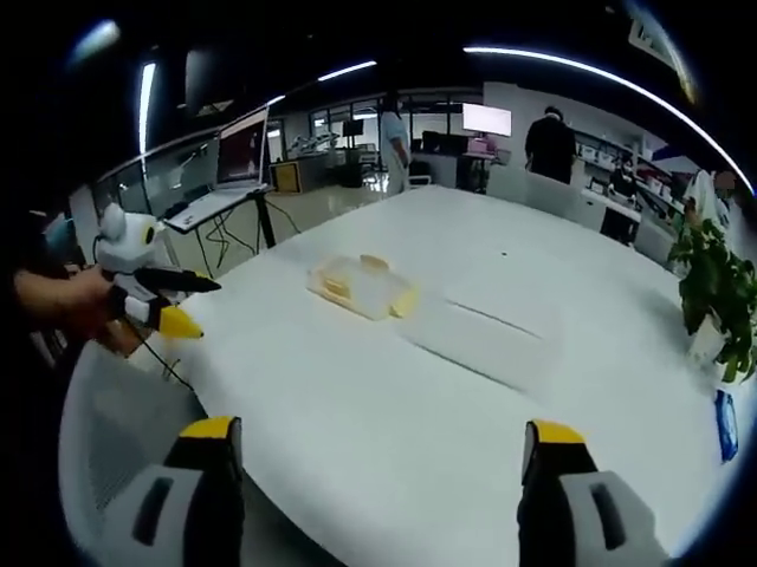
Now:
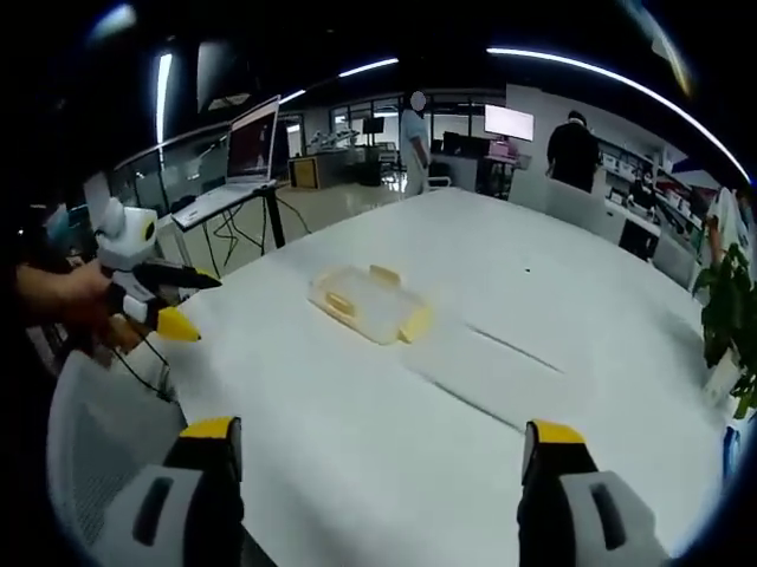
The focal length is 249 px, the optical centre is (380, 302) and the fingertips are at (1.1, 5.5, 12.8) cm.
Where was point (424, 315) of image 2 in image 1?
[413, 295]
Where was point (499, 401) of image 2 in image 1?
[488, 363]
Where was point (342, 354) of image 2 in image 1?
[341, 331]
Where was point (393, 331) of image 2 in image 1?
[385, 308]
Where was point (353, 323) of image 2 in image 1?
[348, 303]
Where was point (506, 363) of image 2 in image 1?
[491, 332]
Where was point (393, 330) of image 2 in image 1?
[385, 307]
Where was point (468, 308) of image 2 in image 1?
[453, 288]
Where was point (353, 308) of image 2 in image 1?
[348, 291]
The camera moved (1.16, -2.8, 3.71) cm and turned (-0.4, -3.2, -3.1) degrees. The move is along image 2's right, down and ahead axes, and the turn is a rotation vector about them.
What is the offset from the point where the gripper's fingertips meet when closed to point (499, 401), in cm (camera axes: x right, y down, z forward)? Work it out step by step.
Match in image 1: (488, 363)
Lens distortion: too large to triangulate
Depth by eye: about 23.6 cm
Right of the camera: about 13.1 cm
Down from the camera: about 10.8 cm
From the fingertips = (right, down, depth) - fingertips = (13.1, 10.8, 23.6) - (1.1, 5.5, 12.8) = (12.0, 5.3, 10.8) cm
Would closing now pinch that exact spot? no
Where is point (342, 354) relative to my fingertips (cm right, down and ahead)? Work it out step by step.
Match in image 1: (341, 331)
Lens distortion: small
With the camera's turn undone = (341, 331) rotated by (0.4, 3.2, 3.1) degrees = (354, 327)
Shift in y = 327 - 354 = -27 px
Pixels from centre = 327 - 302 = 25 px
Depth = (focal length * move down - pixels from centre * move ahead) / shift = (249 * (-2.8) - 25 * 3.71) / (-27) = (-697.2 - 92.75) / (-27) = -789.95 / (-27) = 29.3 cm
Right of the camera: about -4.5 cm
Down from the camera: about 6.3 cm
From the fingertips = (right, down, depth) - fingertips = (-4.5, 6.3, 29.3) - (1.1, 5.5, 12.8) = (-5.6, 0.8, 16.5) cm
Would closing now pinch that exact spot? no
